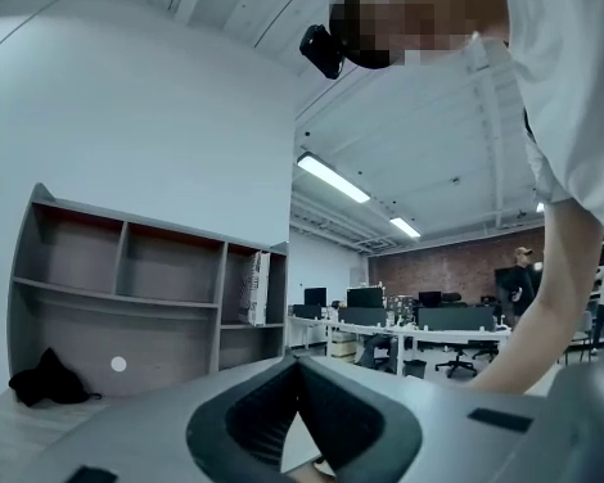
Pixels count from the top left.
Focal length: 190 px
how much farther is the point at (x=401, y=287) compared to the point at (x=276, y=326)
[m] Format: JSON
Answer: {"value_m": 4.35}
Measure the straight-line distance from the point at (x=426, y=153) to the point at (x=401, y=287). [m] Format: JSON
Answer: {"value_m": 3.89}
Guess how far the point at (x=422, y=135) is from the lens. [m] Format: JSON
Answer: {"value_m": 2.02}
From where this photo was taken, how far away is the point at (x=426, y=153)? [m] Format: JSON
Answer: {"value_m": 2.29}
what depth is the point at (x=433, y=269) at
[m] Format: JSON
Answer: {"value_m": 4.59}
